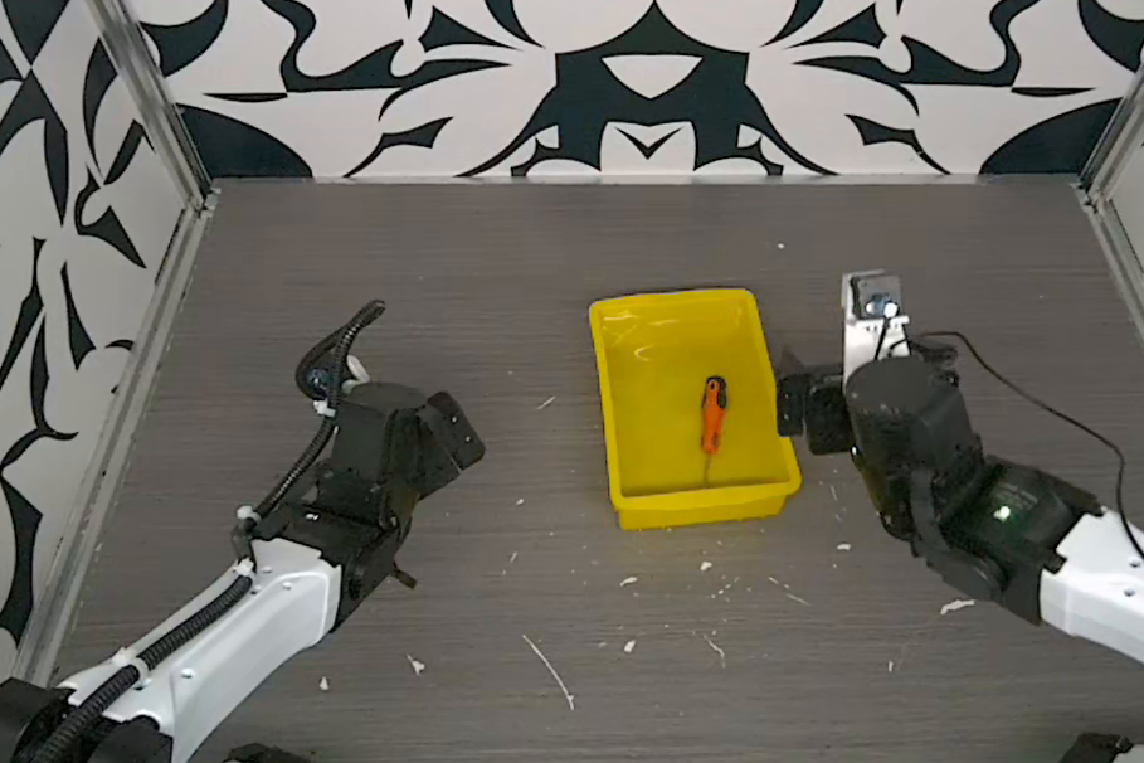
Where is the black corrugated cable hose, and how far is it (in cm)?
(238, 568), 57.9 cm
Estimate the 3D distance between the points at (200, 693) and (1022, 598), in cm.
46.2
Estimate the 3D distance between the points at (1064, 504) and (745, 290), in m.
0.49
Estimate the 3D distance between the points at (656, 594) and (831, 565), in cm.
17.0
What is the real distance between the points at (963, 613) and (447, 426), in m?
0.51
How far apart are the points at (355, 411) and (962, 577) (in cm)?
41.4
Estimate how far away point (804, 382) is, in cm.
72.6
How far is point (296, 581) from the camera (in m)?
0.58
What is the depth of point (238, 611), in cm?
54.0
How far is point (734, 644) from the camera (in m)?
0.87
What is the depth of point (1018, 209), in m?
1.23
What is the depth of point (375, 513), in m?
0.68
